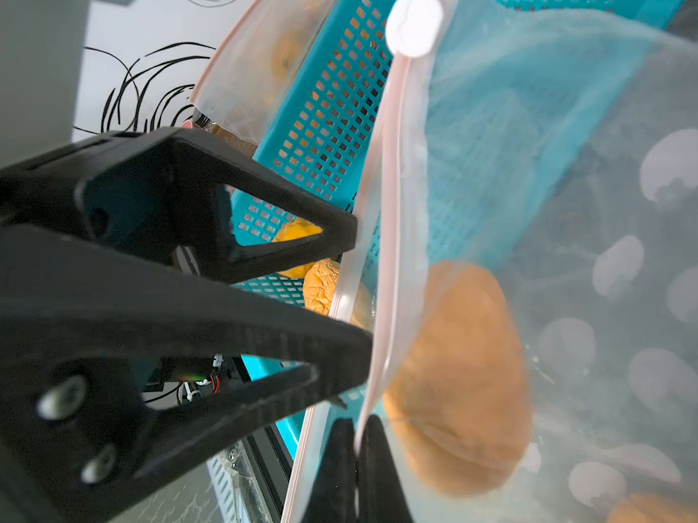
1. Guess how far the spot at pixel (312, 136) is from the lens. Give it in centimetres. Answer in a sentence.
In this image, the depth of the spot at pixel (312, 136) is roughly 33.6 cm.
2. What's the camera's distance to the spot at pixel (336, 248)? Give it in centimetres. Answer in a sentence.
The spot at pixel (336, 248) is at a depth of 13.9 cm.
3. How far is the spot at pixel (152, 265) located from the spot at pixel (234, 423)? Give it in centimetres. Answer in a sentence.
Taking depth into account, the spot at pixel (152, 265) and the spot at pixel (234, 423) are 4.1 cm apart.
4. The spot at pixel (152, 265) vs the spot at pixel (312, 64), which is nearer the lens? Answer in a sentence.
Of the spot at pixel (312, 64) and the spot at pixel (152, 265), the one nearer the lens is the spot at pixel (152, 265).
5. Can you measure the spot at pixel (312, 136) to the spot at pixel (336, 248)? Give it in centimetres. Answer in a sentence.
The direct distance between the spot at pixel (312, 136) and the spot at pixel (336, 248) works out to 23.4 cm.
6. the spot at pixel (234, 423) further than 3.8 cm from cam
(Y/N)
Y
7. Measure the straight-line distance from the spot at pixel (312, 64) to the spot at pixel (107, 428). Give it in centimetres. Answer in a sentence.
The 3D distance between the spot at pixel (312, 64) and the spot at pixel (107, 428) comes to 31.4 cm.
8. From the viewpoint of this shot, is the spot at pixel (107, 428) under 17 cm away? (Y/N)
Y
